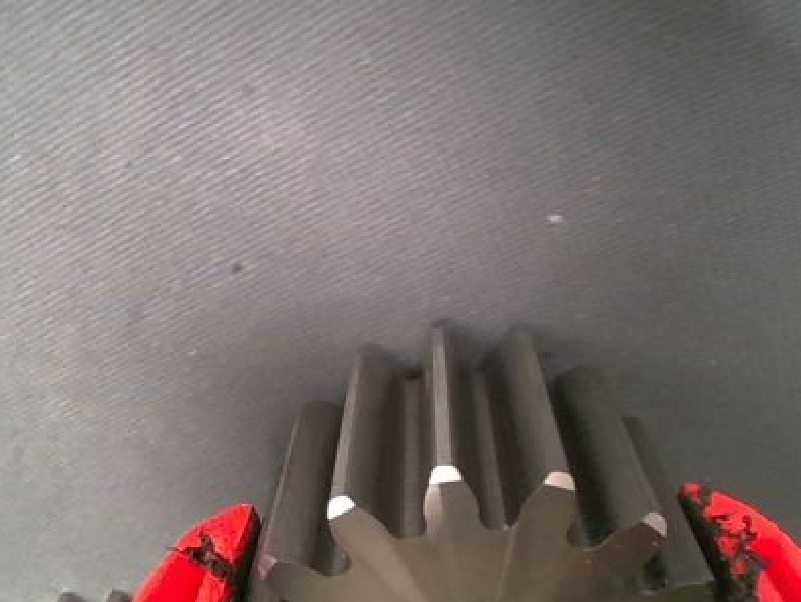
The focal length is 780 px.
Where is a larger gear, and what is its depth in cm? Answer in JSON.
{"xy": [476, 598], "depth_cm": 7.4}
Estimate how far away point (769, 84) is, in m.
0.079
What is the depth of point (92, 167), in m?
0.086
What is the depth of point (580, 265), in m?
0.092
